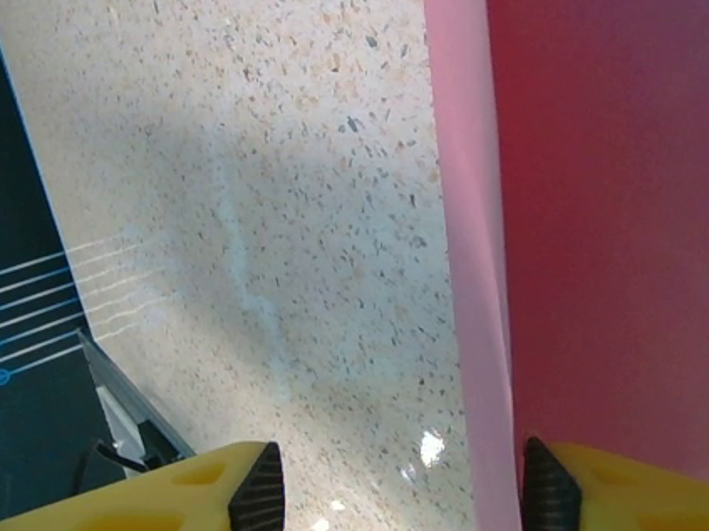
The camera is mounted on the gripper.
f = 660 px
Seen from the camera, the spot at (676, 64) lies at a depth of 0.102 metres.
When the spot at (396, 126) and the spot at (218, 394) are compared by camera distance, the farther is the spot at (218, 394).
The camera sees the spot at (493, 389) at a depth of 0.171 metres.
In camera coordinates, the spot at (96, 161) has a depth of 0.442 metres.
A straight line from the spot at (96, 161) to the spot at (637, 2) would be 0.403 metres long.
